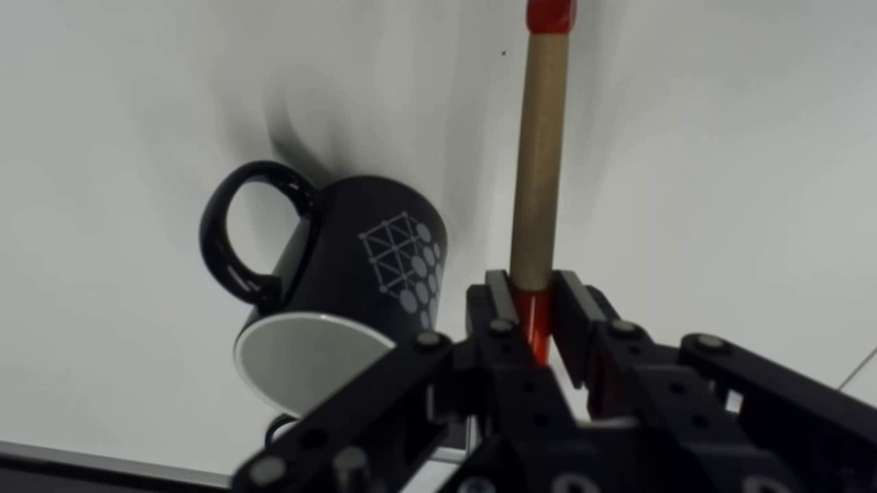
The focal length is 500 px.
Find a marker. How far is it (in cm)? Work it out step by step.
Pixel: (539, 163)
Endpoints: (516, 180), (558, 182)
Span in pixels = √((558 − 516)² + (182 − 180)²) = 42 px
True span ≈ 1.3 cm
Depth = focal length × true span / span in pixels = 500 × 1.3 / 42 = 15.5 cm
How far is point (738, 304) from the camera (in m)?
0.286
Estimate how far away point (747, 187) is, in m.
0.238
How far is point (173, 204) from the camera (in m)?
0.288
